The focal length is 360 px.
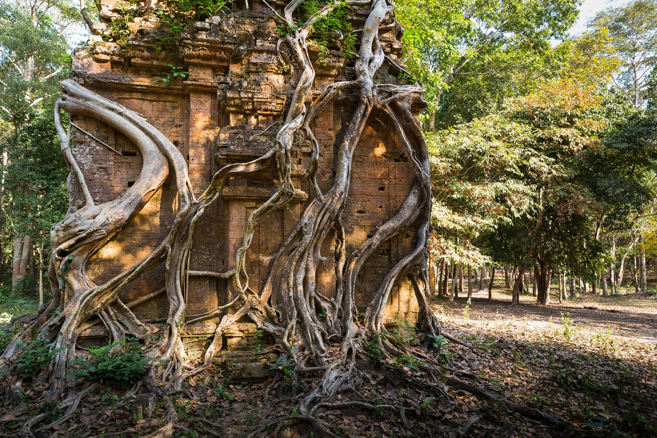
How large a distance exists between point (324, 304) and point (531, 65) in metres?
12.9

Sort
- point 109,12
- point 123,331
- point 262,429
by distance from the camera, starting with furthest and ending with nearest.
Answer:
1. point 109,12
2. point 123,331
3. point 262,429

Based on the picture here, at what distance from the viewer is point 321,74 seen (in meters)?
5.88

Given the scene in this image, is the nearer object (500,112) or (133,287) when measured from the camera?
(133,287)

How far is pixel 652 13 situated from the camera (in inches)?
695

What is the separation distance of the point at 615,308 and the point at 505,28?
1082 cm

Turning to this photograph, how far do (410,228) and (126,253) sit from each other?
4275 millimetres

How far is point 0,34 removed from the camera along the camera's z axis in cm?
1161

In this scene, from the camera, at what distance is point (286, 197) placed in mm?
5104

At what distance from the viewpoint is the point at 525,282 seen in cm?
2520

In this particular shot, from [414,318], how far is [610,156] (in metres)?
10.5

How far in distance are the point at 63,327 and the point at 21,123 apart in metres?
10.5

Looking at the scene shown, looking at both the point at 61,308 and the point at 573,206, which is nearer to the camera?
the point at 61,308

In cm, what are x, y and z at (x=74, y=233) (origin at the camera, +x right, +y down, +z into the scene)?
(-325, 19, 465)

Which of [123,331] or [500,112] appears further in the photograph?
[500,112]

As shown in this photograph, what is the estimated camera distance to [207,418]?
3676 millimetres

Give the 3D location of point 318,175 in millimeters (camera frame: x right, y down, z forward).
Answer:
(-164, -688, 5706)

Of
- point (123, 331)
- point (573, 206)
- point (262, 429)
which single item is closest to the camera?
point (262, 429)

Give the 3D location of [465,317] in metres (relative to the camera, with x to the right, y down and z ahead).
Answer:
(3.40, 2.44, 9.02)

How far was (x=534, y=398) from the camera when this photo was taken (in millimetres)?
4004

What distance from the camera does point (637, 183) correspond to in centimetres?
1124

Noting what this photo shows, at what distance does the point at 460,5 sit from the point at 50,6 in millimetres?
15359

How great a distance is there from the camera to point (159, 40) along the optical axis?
5.28 m
